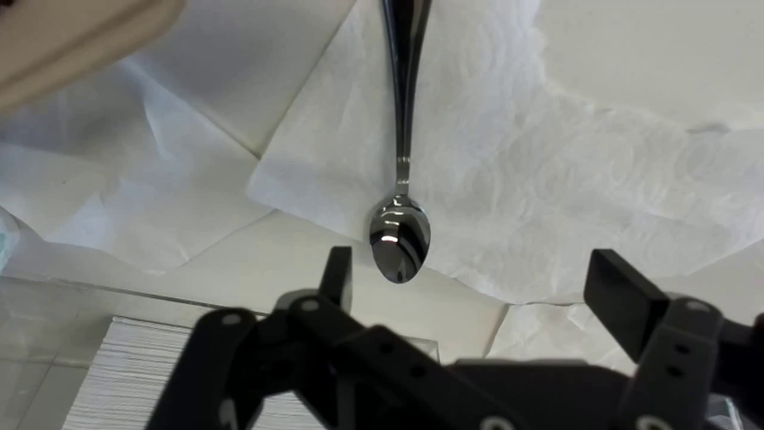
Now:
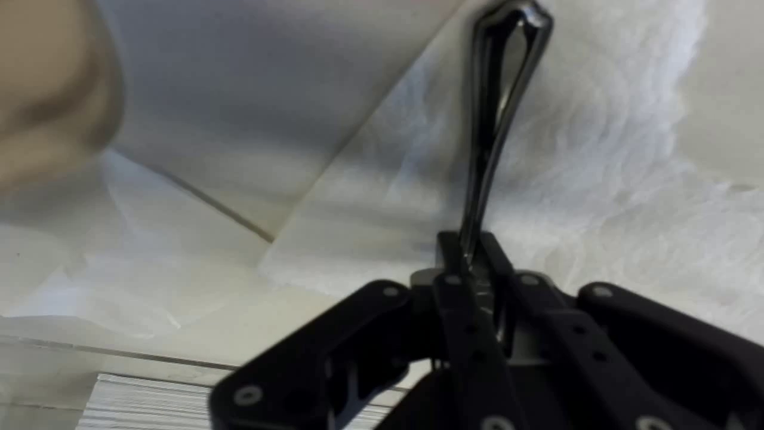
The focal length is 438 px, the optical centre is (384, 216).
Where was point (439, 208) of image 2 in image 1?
[382, 132]
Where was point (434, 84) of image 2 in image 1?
[368, 24]
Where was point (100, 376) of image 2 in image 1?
[114, 318]
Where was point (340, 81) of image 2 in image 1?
[304, 23]
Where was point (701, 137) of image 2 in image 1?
[561, 65]
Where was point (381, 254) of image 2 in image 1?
[345, 177]
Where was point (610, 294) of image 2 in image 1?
on the gripper
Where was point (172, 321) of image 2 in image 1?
[179, 252]
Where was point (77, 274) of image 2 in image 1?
[106, 201]
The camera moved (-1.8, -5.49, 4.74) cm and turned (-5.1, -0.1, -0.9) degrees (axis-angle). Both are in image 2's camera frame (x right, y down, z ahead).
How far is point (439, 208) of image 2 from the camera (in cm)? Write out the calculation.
In image 1: (382, 132)
Lens distortion: small
Corrected for the turn = (382, 132) rotated by (5.1, 0.1, 0.9) degrees = (384, 91)
Shift in y = 91 - 208 = -117 px
Pixels from centre = 91 - 216 = -125 px
Depth = (focal length * move down - pixels from centre * move ahead) / shift = (438 * (-5.49) - (-125) * 4.74) / (-117) = (-2404.62 - (-592.5)) / (-117) = -1812.12 / (-117) = 15.5 cm
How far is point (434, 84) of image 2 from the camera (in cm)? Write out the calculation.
In image 1: (368, 24)
Lens distortion: small
Corrected for the turn = (368, 24) rotated by (5.1, 0.1, 0.9) degrees = (372, -25)
Shift in y = -25 - 84 = -109 px
Pixels from centre = -25 - 216 = -241 px
Depth = (focal length * move down - pixels from centre * move ahead) / shift = (438 * (-5.49) - (-241) * 4.74) / (-109) = (-2404.62 - (-1142.34)) / (-109) = -1262.28 / (-109) = 11.6 cm
